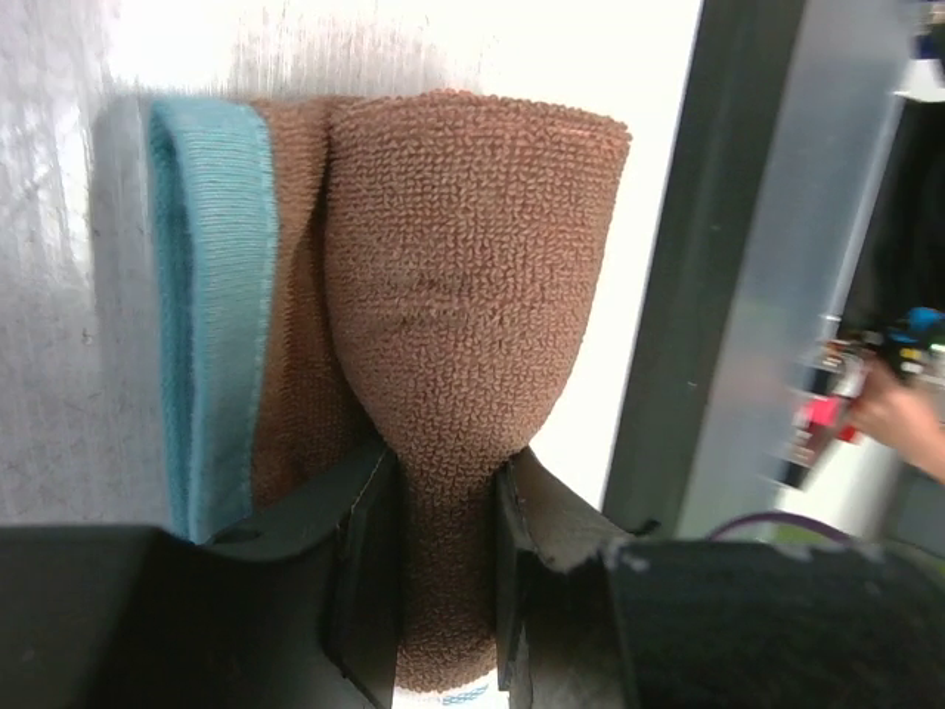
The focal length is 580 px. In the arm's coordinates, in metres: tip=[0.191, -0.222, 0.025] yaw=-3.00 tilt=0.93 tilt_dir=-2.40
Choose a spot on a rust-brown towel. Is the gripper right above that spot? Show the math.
Rust-brown towel: at (470, 203)
Where the gripper would land: (404, 405)
Error right in the image: about -0.021 m (measured in the arm's xy plane; from this camera angle, the point appears right of the landing spot)
Error up in the image: about 0.062 m
Image right, in the arm's axes = (cos(yaw), sin(yaw)) = (cos(-3.00), sin(-3.00)) = (-0.990, -0.141)
Image up, in the arm's axes = (-sin(yaw), cos(yaw)) = (0.141, -0.990)
Move = error right * image right + error up * image up = -0.021 * (-0.990, -0.141) + 0.062 * (0.141, -0.990) = (0.030, -0.058) m
New position = tip + move = (0.191, -0.222) + (0.030, -0.058) = (0.221, -0.280) m
Distance to move = sqrt(0.030^2 + (-0.058)^2) = 0.065 m
Lined up (within 0.02 m)? 0.065 >= 0.02, so no
